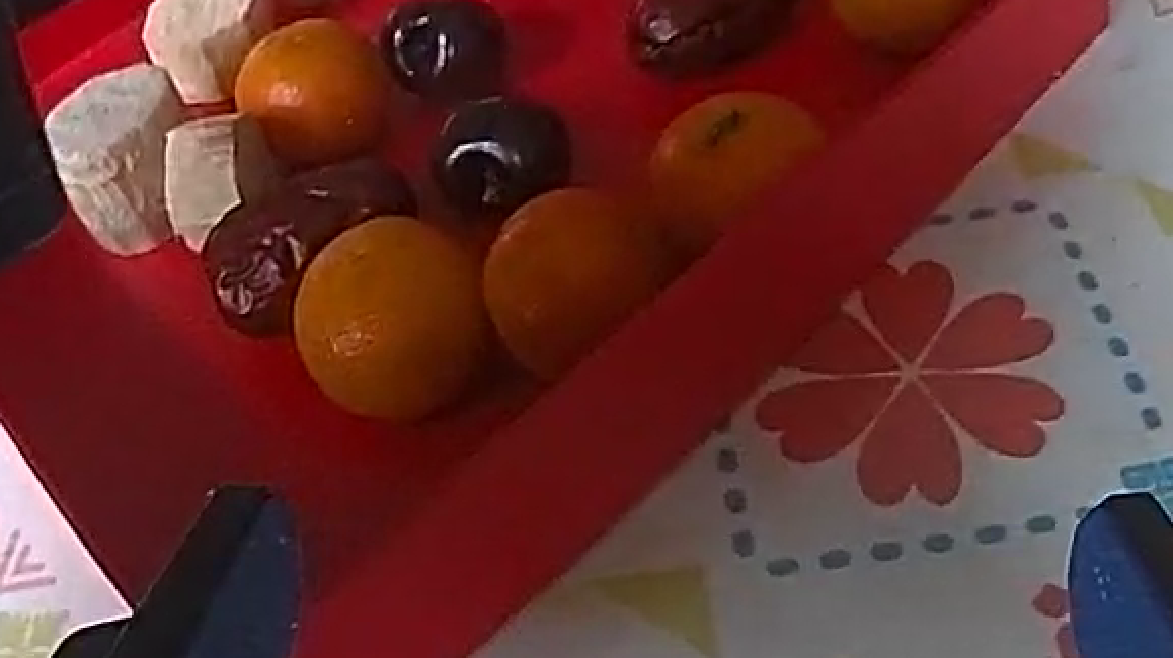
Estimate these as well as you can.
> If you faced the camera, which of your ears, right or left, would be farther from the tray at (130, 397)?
left
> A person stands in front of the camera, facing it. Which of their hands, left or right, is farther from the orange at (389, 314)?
left
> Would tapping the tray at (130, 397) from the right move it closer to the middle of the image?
no
